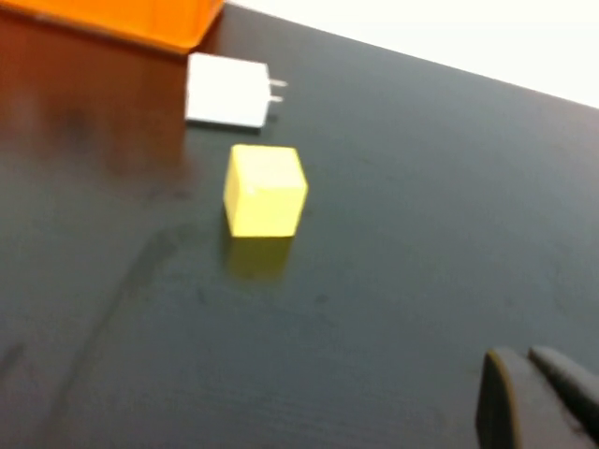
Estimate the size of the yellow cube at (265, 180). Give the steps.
Real size: about 5.1 cm
Opposite edges: (265, 145), (265, 238)
Size in the image = 238 - 145 = 93 px
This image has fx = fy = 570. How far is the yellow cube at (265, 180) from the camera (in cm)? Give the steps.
Distance = focal length * real size / size in the image = 570 * 5.1 / 93 = 31.3 cm
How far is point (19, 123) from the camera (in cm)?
33.4
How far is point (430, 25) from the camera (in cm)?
54.7
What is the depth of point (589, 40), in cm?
54.1
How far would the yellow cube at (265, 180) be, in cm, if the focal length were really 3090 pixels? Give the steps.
Distance = focal length * real size / size in the image = 3090 * 5.1 / 93 = 169.5 cm
